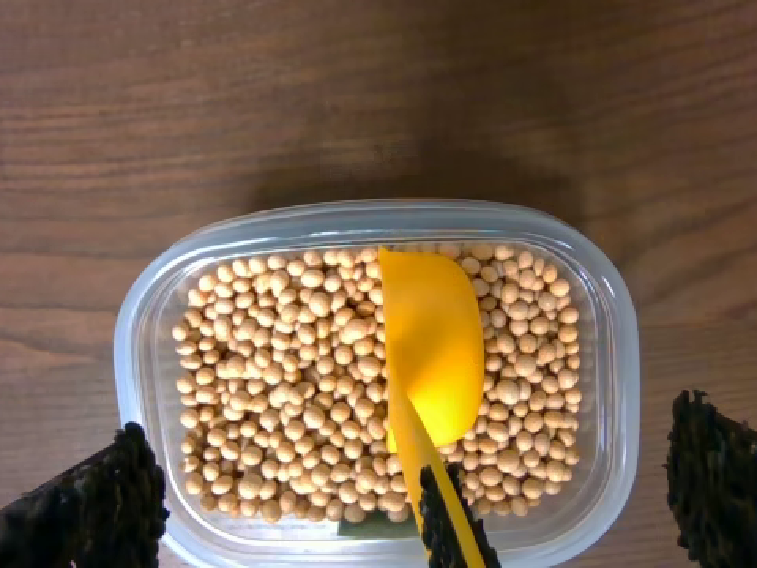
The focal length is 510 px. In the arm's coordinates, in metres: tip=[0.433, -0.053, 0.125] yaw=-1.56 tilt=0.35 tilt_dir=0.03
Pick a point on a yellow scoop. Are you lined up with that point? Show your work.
Yellow scoop: at (431, 306)
Spot straight below the gripper: (399, 395)
Offset right in the image ≈ 0.009 m
Offset up in the image ≈ 0.023 m
Image right, in the arm's axes = (cos(yaw), sin(yaw)) = (cos(-1.56), sin(-1.56)) = (0.011, -1.000)
Image up, in the arm's axes = (-sin(yaw), cos(yaw)) = (1.000, 0.011)
Move = offset right × image right + offset up × image up = 0.009 × (0.011, -1.000) + 0.023 × (1.000, 0.011) = (0.023, -0.009) m
Goal = tip + move = (0.433, -0.053) + (0.023, -0.009) = (0.456, -0.062) m
Length of the move = √(0.023² + (-0.009)²) = 0.025 m
Lined up (within 0.02 m)? 0.025 ≥ 0.02, so no
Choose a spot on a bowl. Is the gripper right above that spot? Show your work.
Bowl: at (540, 538)
Spot straight below the gripper: (399, 395)
Offset right in the image ≈ 0.046 m
Offset up in the image ≈ -0.055 m
Image right, in the arm's axes = (cos(yaw), sin(yaw)) = (cos(-1.56), sin(-1.56)) = (0.011, -1.000)
Image up, in the arm's axes = (-sin(yaw), cos(yaw)) = (1.000, 0.011)
Move = offset right × image right + offset up × image up = 0.046 × (0.011, -1.000) + (-0.055) × (1.000, 0.011) = (-0.054, -0.047) m
Goal = tip + move = (0.433, -0.053) + (-0.054, -0.047) = (0.379, -0.100) m
Length of the move = √((-0.054)² + (-0.047)²) = 0.072 m
Lined up (within 0.02 m)? 0.072 ≥ 0.02, so no
